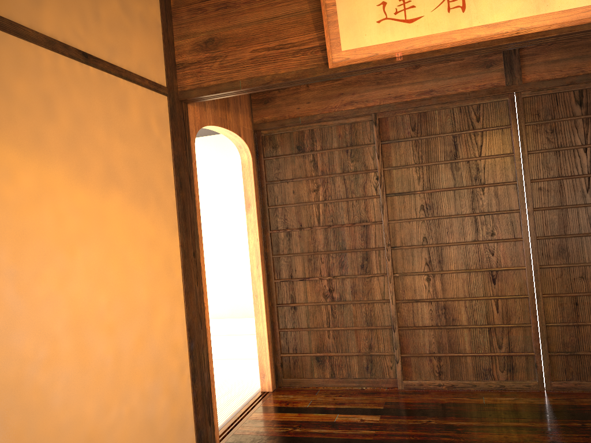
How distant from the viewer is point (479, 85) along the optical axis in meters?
3.51

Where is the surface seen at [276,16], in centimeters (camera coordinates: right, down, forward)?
(-10, -101, 271)

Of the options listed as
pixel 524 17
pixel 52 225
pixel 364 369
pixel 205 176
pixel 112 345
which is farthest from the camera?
pixel 205 176

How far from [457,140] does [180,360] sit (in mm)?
2326

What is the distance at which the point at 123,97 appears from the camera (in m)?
2.39

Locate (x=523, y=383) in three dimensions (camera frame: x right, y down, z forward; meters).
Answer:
(1.53, 1.19, 3.43)

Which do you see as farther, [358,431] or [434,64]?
[434,64]

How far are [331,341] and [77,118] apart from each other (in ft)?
8.35

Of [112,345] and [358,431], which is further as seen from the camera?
[358,431]

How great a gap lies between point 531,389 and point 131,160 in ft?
9.60

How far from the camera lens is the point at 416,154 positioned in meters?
3.65

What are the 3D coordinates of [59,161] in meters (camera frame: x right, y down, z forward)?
(-0.90, -0.17, 1.95)

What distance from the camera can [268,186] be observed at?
4.02 m

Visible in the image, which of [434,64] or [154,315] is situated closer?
[154,315]

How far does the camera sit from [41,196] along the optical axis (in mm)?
1845

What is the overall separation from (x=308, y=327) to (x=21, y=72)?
275cm

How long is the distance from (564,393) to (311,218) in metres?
2.06

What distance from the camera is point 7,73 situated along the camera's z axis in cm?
175

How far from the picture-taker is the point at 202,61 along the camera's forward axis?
284 centimetres

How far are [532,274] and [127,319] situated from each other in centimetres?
259

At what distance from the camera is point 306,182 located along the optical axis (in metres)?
3.93

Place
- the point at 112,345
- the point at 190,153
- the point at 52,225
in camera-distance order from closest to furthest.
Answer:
the point at 52,225 < the point at 112,345 < the point at 190,153

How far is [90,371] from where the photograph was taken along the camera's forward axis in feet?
6.57
